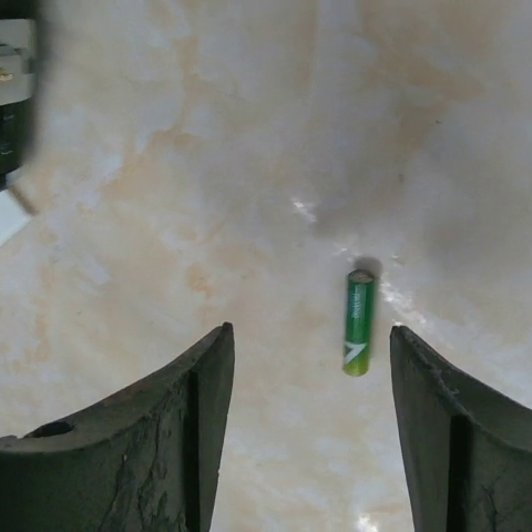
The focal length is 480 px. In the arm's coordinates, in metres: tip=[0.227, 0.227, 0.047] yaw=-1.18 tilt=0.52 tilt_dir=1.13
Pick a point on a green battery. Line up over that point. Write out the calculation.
Green battery: at (361, 282)
Spot straight below the gripper: (343, 289)
Offset right in the image ~ 0.007 m
Offset up in the image ~ 0.005 m
Image right, in the arm's axes = (cos(yaw), sin(yaw)) = (cos(-1.18), sin(-1.18)) = (0.381, -0.925)
Image up, in the arm's axes = (-sin(yaw), cos(yaw)) = (0.925, 0.381)
Move = offset right * image right + offset up * image up = 0.007 * (0.381, -0.925) + 0.005 * (0.925, 0.381) = (0.007, -0.005) m
New position = tip + move = (0.227, 0.227) + (0.007, -0.005) = (0.234, 0.222) m
Distance to move = sqrt(0.007**2 + (-0.005)**2) = 0.009 m
Lined up to begin with (within 0.02 m)? 0.009 < 0.02, so yes
